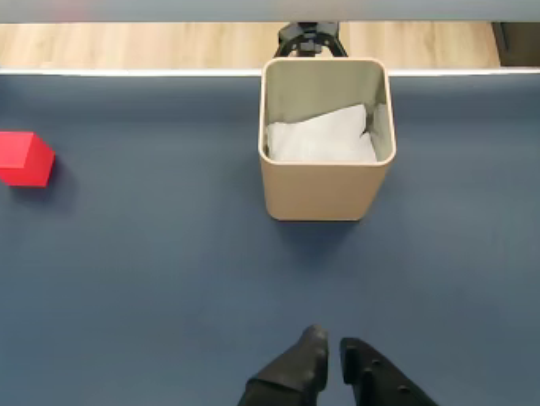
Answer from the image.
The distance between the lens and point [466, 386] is 21.9cm.
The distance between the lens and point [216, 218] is 26.3cm.
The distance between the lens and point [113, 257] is 25.4cm.
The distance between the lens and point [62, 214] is 26.6cm.
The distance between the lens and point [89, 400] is 22.1cm.
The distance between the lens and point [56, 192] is 27.2cm.
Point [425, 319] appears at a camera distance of 23.4cm.
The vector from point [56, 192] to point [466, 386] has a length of 29.0cm.
